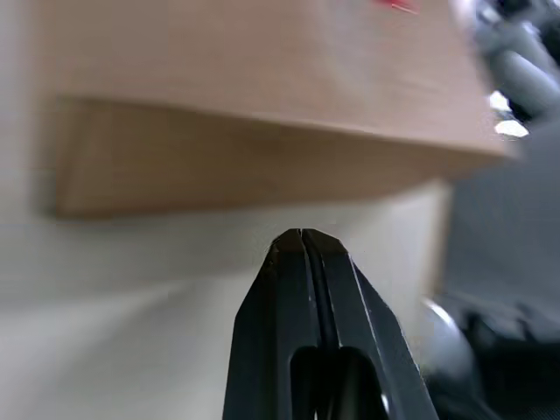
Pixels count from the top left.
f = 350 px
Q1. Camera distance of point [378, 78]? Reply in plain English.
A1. Around 8.9 centimeters.

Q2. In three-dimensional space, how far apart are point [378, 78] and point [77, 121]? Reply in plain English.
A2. Roughly 7.0 centimeters in a straight line.

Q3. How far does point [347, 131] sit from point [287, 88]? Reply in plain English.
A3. roughly 1.7 centimeters

